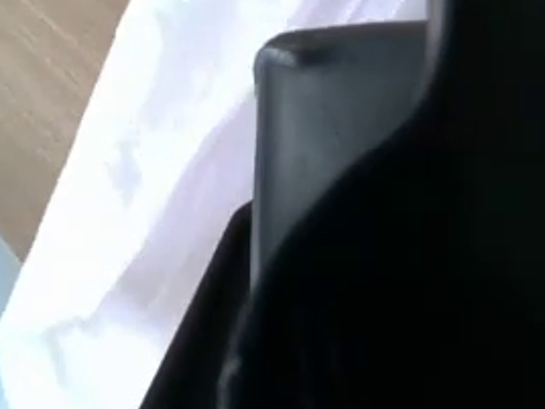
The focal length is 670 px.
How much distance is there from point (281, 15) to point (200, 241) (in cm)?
10.3

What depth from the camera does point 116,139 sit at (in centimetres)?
24.8

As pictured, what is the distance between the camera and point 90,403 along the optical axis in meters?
0.261

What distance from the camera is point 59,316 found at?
270 millimetres

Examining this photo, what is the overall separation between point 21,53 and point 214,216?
9.92 inches

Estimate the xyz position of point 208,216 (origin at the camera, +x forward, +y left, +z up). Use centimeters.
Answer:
(28.8, 2.7, -0.6)

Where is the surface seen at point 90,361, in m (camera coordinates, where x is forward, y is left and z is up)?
(0.271, 0.073, -0.064)

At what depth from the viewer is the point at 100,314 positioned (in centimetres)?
28.0

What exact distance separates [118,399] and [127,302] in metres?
0.041

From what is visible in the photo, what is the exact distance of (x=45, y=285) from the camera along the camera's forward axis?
26.4 centimetres

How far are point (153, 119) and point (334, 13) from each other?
80mm

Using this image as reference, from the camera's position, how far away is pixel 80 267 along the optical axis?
0.872 ft

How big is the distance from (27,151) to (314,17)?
253 millimetres

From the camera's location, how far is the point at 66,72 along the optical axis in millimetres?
437

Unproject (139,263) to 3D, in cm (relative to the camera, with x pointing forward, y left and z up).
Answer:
(28.0, 5.5, -2.5)

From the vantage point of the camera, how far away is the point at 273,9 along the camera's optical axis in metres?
0.242

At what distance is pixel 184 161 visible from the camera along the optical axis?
25.8 centimetres
